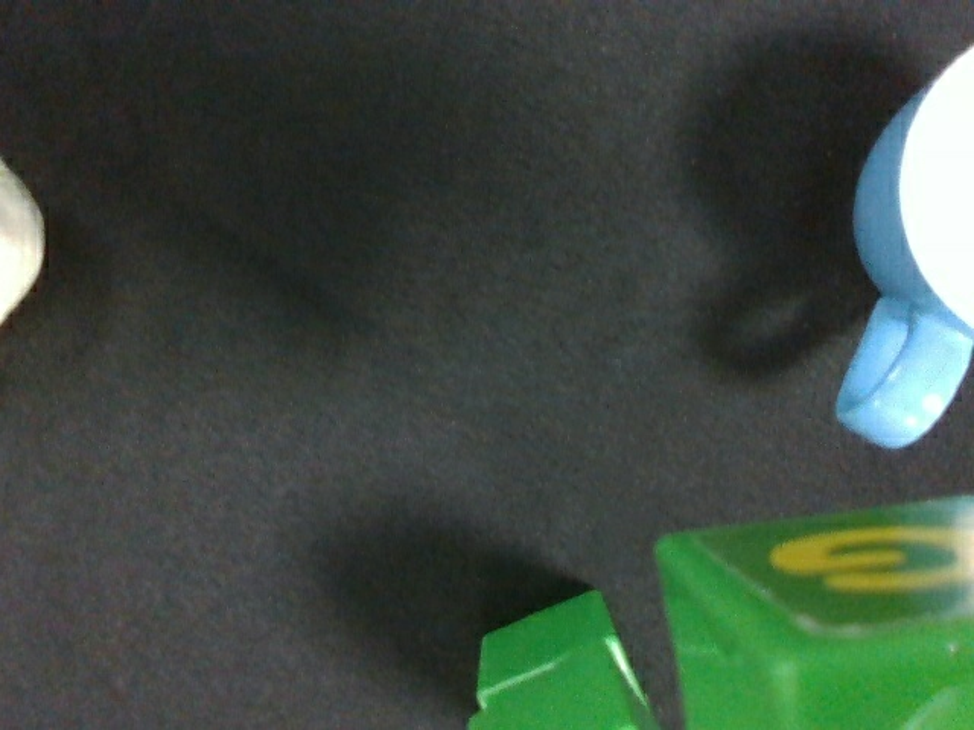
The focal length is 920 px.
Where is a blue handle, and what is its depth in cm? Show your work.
Position in the image: (910, 361)
Edges: (875, 443), (931, 313)
Size in pixels = sqrt((931 - 875)**2 + (443 - 313)**2) = 142 px
Actual size ~ 2.7 cm
Depth = focal length * actual size / size in pixels = 920 * 2.7 / 142 = 17.5 cm
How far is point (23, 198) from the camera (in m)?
0.212
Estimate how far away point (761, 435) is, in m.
0.221
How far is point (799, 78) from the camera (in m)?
0.221
